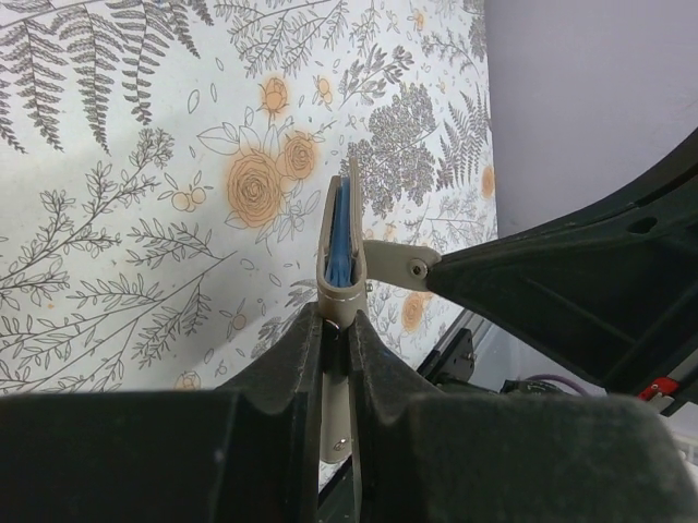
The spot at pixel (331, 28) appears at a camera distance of 27.9cm.
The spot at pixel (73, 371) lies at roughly 18.0cm from the camera.
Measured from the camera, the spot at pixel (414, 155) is 38.1cm away.
